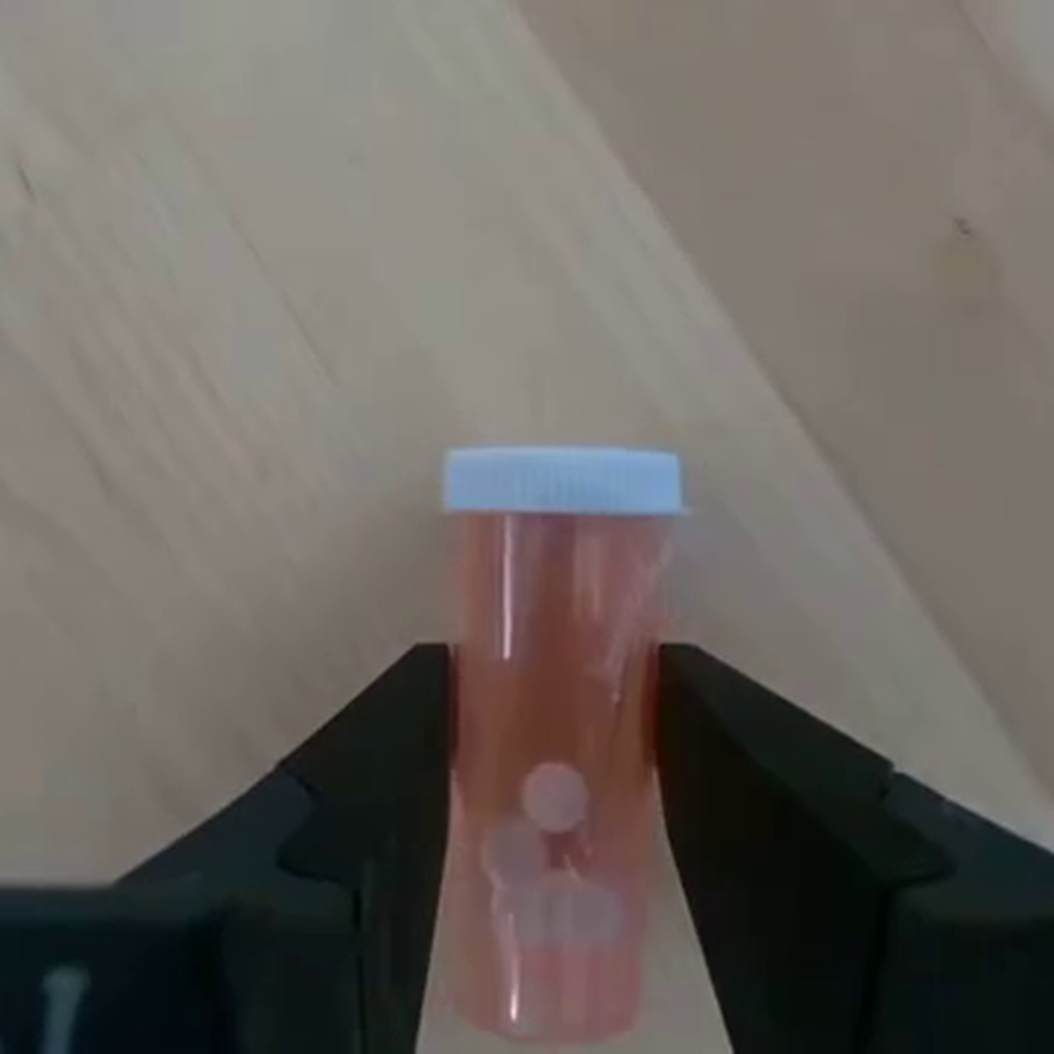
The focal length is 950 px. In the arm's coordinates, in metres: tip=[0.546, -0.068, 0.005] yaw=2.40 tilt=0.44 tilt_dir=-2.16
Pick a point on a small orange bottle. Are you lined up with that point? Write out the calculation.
Small orange bottle: pixel (566, 510)
Going straight down, the gripper lands at: (557, 681)
Gap right in the picture ≈ 0.000 m
Gap up in the picture ≈ 0.018 m
Picture right, in the arm's axes = (cos(yaw), sin(yaw)) = (cos(2.40), sin(2.40)) = (-0.737, 0.675)
Picture up, in the arm's axes = (-sin(yaw), cos(yaw)) = (-0.675, -0.737)
Move = gap right × picture right + gap up × picture up = 0.000 × (-0.737, 0.675) + 0.018 × (-0.675, -0.737) = (-0.012, -0.013) m
Target = tip + move = (0.546, -0.068) + (-0.012, -0.013) = (0.534, -0.081) m
Length of the move = √((-0.012)² + (-0.013)²) = 0.018 m
Lined up (within 0.02 m)? 0.018 < 0.02, so yes
